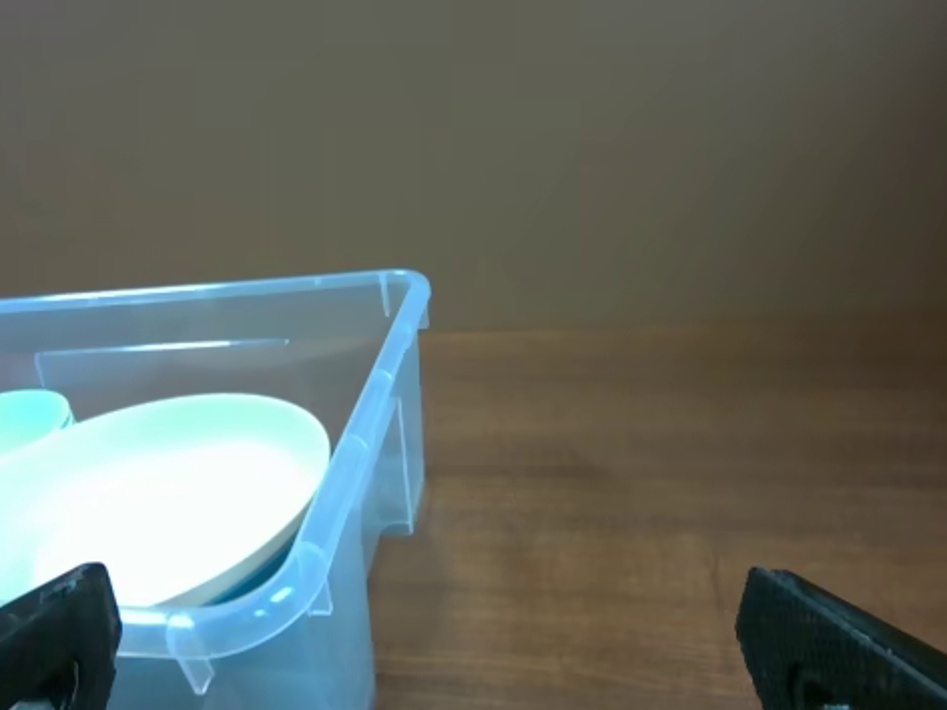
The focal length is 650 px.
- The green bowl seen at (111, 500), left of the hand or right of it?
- The answer is left.
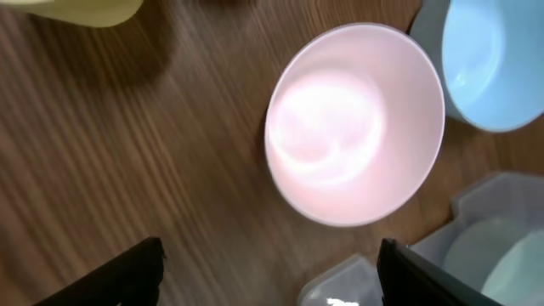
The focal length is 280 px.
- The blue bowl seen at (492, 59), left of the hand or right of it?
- The answer is right.
